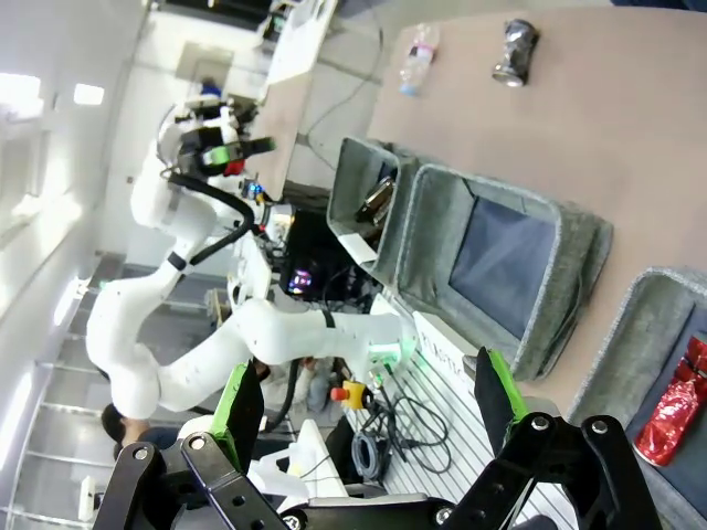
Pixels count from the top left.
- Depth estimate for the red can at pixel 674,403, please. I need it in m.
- approx. 0.27 m
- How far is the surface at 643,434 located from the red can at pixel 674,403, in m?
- approx. 0.04 m
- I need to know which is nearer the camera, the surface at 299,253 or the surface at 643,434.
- the surface at 643,434
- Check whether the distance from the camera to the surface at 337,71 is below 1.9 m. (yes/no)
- no
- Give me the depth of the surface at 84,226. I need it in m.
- approx. 4.39 m
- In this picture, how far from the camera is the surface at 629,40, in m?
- approx. 0.37 m
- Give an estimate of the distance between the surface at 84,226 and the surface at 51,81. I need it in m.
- approx. 2.41 m
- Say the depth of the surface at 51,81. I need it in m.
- approx. 2.42 m
